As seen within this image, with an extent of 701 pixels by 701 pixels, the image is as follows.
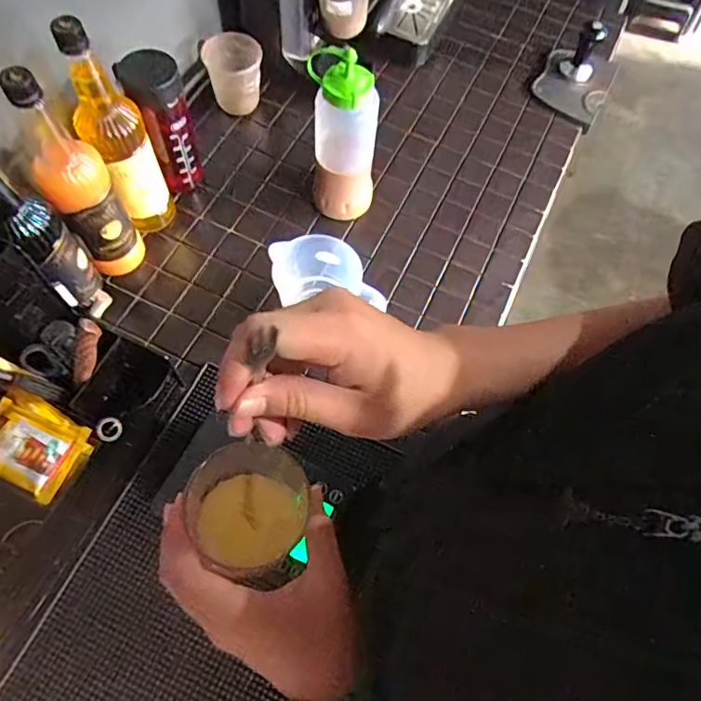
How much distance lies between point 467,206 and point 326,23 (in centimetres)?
35.7

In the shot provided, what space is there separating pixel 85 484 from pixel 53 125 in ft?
1.228

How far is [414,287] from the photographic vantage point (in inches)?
28.96

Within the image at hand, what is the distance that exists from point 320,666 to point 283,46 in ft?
2.813

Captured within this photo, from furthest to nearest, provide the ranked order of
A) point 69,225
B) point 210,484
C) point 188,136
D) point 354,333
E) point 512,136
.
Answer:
point 512,136 > point 188,136 > point 69,225 > point 210,484 > point 354,333

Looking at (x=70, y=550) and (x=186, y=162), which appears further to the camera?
(x=186, y=162)

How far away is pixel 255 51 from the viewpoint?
799mm

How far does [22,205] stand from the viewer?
20.66 inches

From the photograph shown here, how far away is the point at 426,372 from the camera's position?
0.873 feet

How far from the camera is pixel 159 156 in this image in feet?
2.333

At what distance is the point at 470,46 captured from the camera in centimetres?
98.4

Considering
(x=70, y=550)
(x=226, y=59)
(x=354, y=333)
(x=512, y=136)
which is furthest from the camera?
(x=512, y=136)

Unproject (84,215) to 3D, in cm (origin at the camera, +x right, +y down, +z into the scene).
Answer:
(-31.0, -15.8, 60.4)

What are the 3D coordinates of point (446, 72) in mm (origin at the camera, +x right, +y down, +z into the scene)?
(175, -506, 944)

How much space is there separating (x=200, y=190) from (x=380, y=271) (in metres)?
0.316

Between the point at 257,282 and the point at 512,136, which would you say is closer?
the point at 257,282

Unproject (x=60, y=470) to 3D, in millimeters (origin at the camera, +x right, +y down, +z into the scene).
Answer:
(-280, 117, 502)

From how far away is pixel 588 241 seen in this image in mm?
1884

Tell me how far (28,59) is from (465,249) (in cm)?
59.4

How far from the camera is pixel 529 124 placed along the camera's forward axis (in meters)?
0.899

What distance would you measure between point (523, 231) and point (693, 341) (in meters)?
0.511

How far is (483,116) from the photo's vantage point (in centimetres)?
89.3

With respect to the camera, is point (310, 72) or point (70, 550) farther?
point (310, 72)
